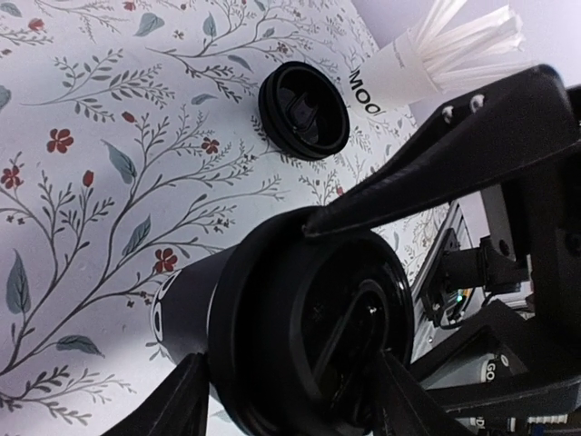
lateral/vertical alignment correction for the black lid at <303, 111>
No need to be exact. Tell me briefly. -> Approximately 1 cm to the right and 5 cm up.
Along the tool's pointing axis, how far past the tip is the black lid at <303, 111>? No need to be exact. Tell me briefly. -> Around 22 cm to go.
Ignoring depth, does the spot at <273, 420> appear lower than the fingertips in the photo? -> Yes.
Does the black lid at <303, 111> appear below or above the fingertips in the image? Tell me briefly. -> In the image, the black lid at <303, 111> is above the fingertips.
